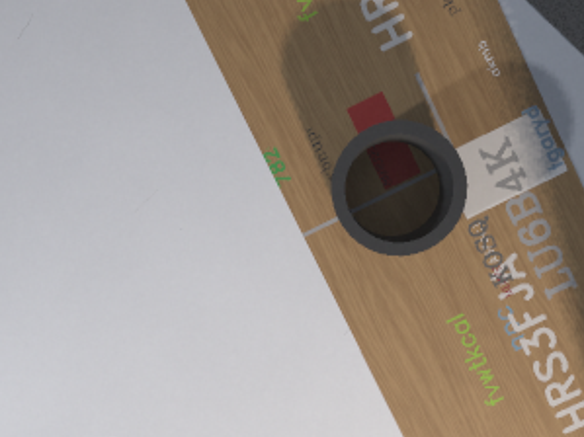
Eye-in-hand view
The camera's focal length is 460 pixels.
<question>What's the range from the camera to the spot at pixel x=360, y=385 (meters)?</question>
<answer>0.38 meters</answer>
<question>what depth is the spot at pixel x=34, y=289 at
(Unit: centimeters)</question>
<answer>40 centimeters</answer>
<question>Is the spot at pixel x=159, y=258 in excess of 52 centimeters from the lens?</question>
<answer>no</answer>
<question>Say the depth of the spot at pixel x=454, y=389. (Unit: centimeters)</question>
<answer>37 centimeters</answer>
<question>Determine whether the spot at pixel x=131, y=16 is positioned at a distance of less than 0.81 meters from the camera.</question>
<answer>yes</answer>
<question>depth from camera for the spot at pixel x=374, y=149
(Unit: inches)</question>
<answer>14 inches</answer>
